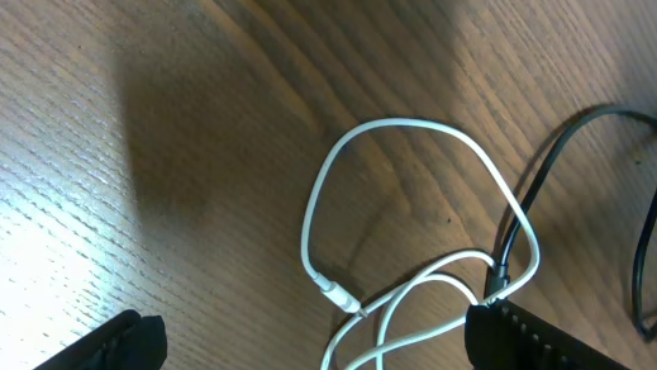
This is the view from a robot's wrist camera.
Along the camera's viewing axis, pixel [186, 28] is 144 mm out.
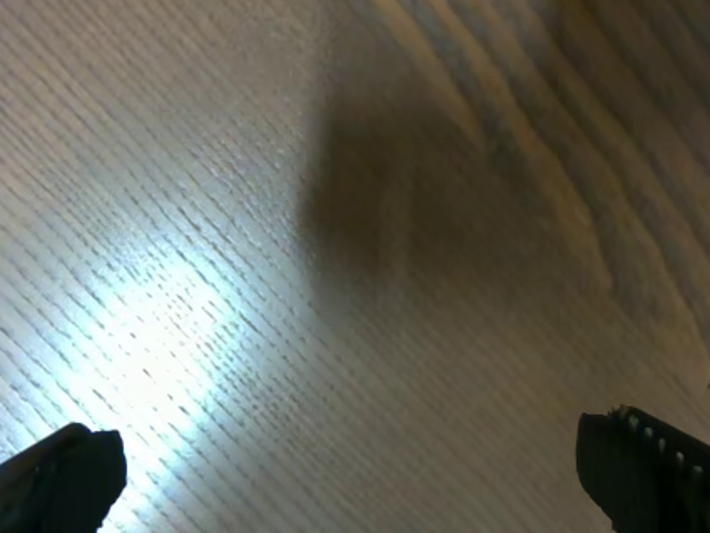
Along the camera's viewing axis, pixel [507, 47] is 161 mm out.
